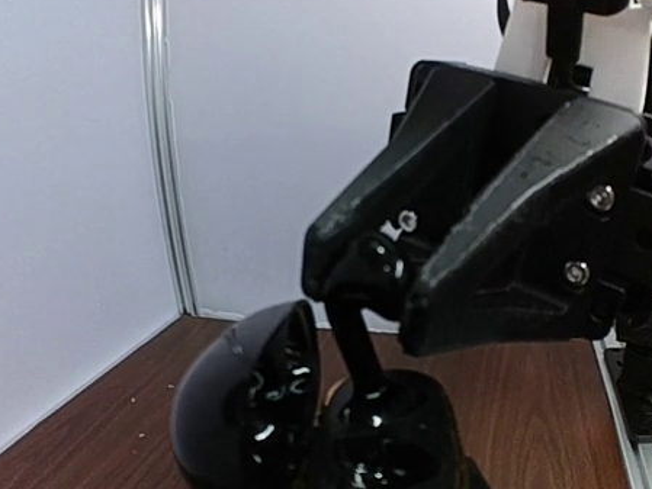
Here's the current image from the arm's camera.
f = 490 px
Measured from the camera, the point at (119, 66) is 75.0 centimetres away.
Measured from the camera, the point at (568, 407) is 50.2 centimetres away.
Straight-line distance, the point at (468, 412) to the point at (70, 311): 57.3 centimetres.
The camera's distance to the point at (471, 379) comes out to 59.6 centimetres.
